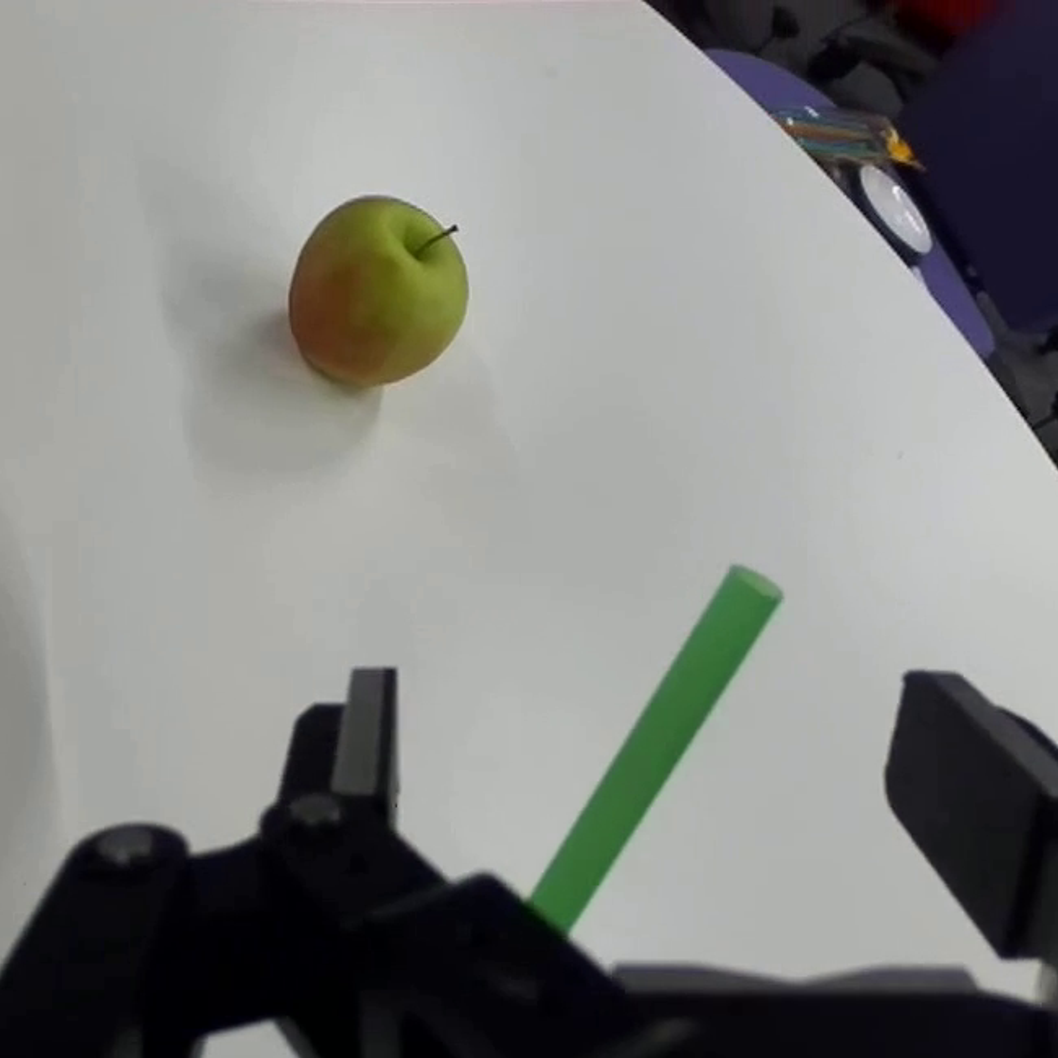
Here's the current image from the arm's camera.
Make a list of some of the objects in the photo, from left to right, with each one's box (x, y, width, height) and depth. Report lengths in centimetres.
green red apple: [288, 195, 181, 194], 40.8 cm
green stick: [529, 566, 252, 365], 14.5 cm
blue chair: [706, 49, 289, 307], 150.6 cm

